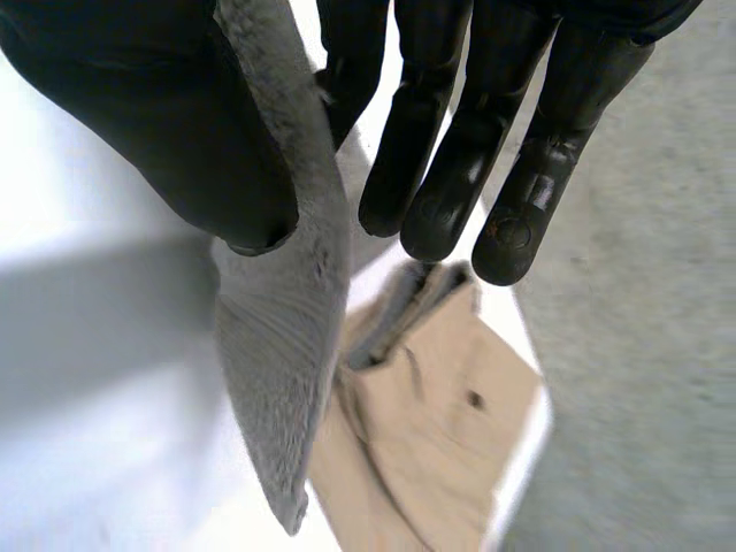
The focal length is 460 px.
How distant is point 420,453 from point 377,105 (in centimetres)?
39.0

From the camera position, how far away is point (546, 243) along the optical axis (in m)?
0.703

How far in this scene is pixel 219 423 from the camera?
0.280 meters

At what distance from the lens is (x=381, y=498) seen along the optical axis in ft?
1.126

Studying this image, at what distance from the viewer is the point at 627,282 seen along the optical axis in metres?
0.650

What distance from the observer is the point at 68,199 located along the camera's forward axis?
0.244m

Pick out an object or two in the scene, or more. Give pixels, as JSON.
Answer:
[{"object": "towel", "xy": [282, 346]}]

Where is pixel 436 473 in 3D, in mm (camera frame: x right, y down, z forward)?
(59, 164, 369)

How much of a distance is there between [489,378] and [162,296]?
32.1 centimetres

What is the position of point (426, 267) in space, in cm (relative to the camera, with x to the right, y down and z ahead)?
(6.3, -0.5, 46.2)

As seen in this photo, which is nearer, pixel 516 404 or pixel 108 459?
pixel 108 459

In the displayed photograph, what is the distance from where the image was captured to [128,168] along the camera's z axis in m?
0.274

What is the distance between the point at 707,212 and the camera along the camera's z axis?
0.581 metres

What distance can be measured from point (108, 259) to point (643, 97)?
2.156ft

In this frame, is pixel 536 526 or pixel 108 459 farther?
pixel 536 526

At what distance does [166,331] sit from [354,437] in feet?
0.517

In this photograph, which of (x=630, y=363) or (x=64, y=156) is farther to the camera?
(x=630, y=363)

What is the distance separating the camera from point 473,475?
15.61 inches
